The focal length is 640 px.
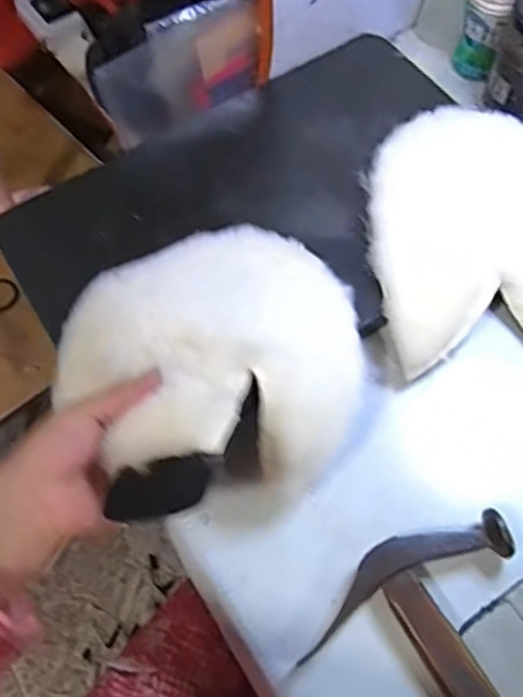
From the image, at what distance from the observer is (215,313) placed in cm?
41.8

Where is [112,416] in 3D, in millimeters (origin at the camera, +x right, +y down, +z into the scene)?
(-84, 39, 360)

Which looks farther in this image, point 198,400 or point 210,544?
point 210,544

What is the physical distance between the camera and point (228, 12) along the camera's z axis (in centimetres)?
56.2

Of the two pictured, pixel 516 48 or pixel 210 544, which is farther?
pixel 516 48

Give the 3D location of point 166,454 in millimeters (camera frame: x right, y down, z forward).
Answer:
(-50, 56, 337)

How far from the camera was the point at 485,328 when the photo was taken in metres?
0.496

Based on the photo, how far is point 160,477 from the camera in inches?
13.10

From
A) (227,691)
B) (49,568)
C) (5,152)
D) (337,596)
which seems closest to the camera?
(337,596)

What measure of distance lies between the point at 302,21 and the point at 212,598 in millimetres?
477

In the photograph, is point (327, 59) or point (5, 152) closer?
point (327, 59)

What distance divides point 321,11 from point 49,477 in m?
0.460

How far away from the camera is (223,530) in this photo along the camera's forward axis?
43.8 cm

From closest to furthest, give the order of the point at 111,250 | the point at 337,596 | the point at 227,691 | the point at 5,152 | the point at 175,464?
1. the point at 175,464
2. the point at 337,596
3. the point at 227,691
4. the point at 111,250
5. the point at 5,152

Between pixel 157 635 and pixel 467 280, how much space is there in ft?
1.202

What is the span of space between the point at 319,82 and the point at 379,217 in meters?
0.183

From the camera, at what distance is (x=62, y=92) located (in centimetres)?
103.9

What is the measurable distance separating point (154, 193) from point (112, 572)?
0.838m

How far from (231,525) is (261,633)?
0.238ft

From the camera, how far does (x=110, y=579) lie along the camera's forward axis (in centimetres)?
114.7

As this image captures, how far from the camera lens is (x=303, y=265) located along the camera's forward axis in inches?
18.48

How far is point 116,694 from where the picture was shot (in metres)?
0.476

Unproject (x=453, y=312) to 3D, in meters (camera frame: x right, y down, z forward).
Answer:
(0.138, -0.025, 0.464)
